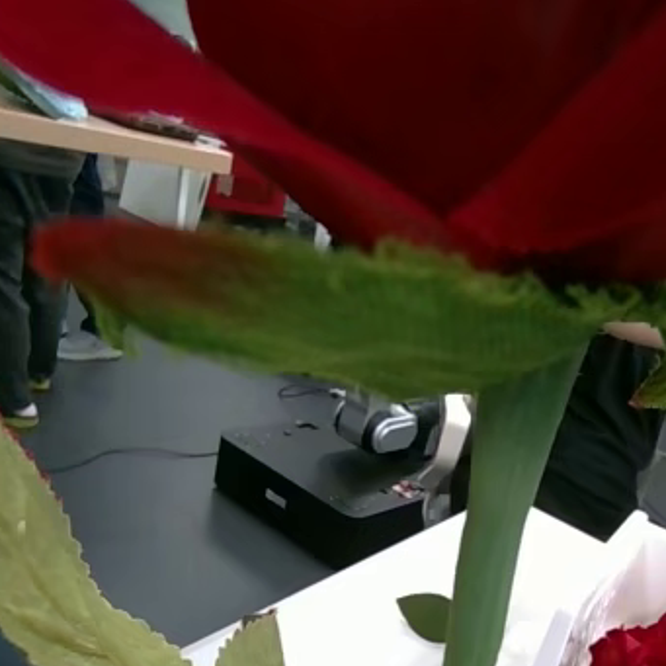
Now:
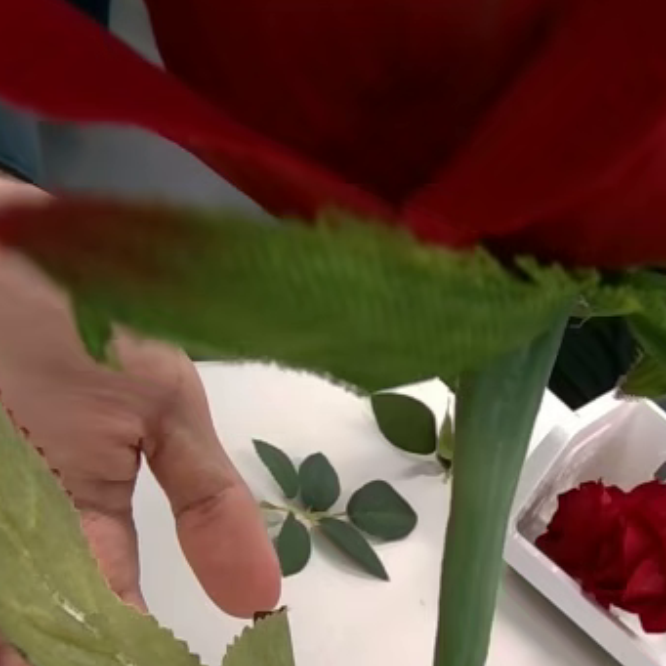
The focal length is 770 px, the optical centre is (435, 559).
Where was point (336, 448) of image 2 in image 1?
[376, 664]
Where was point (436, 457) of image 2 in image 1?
hidden
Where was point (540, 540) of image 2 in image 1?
out of view
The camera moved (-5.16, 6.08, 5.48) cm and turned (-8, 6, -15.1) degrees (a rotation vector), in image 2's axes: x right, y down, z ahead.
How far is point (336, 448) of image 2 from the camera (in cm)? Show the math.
Same point in image 1: (376, 664)
Lens distortion: small
Without the rotation = (376, 664) rotated by (8, -6, 15.1) degrees = (284, 528)
Disparity in y = 528 - 448 = 80 px
Pixels from centre = 528 - 559 = -31 px
Depth = (focal length * move down - pixels from centre * move ahead) / disparity = (770 * 6.08 - (-31) * 5.48) / 80 = (4681.6 - (-169.88)) / 80 = 4851.48 / 80 = 60.6 cm
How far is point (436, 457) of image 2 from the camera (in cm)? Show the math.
Same point in image 1: hidden, so can't triangulate
Depth by eye ~ 67.1 cm
